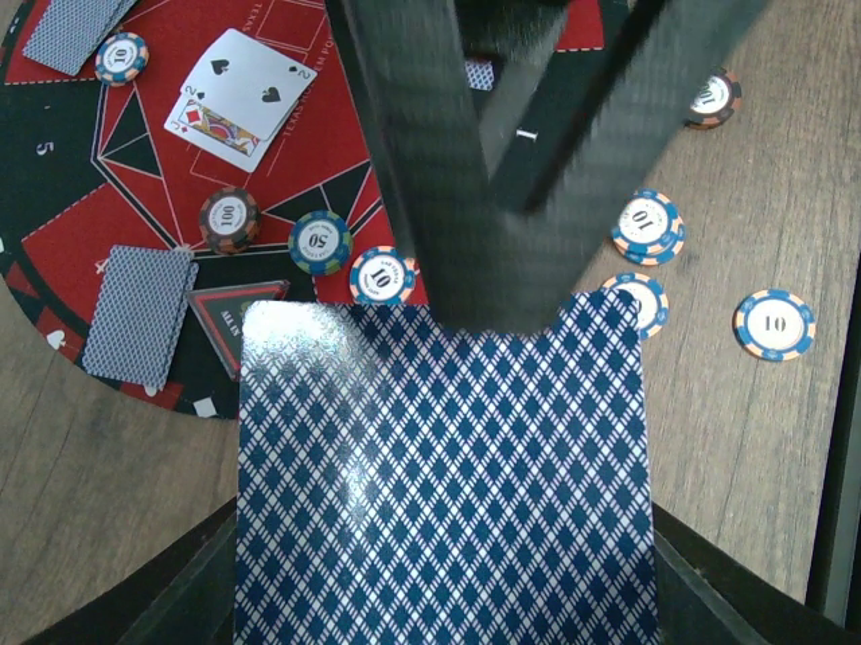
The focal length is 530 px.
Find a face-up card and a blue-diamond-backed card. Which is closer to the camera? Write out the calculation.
Face-up card: at (246, 81), depth ≈ 37.0 cm
Blue-diamond-backed card: at (444, 484), depth ≈ 7.6 cm
Comparison: 7.6 < 37.0
Closer: blue-diamond-backed card
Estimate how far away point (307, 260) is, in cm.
32.7
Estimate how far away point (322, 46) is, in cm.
36.9
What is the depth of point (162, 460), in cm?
32.9
